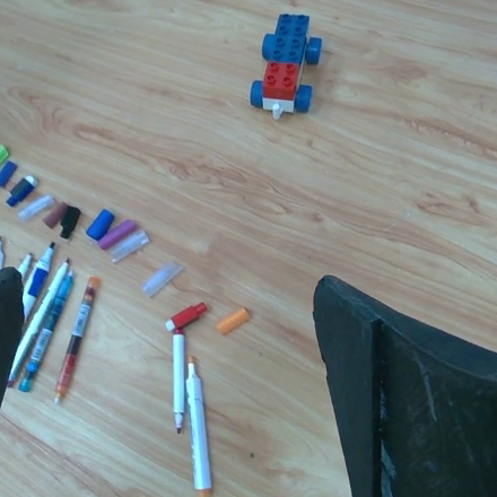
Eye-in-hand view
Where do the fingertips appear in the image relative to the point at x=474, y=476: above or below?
In the image, the fingertips are above the point at x=474, y=476.
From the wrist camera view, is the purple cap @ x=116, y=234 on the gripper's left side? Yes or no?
Yes
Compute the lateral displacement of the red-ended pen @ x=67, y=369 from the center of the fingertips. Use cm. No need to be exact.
I'd say 11 centimeters left.
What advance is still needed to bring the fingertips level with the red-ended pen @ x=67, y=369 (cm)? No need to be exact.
10 centimeters more.
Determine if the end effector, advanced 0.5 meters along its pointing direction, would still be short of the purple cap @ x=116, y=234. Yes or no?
No
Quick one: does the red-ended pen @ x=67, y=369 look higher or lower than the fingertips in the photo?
The red-ended pen @ x=67, y=369 is lower in the photo.
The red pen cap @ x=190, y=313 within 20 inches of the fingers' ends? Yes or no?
Yes
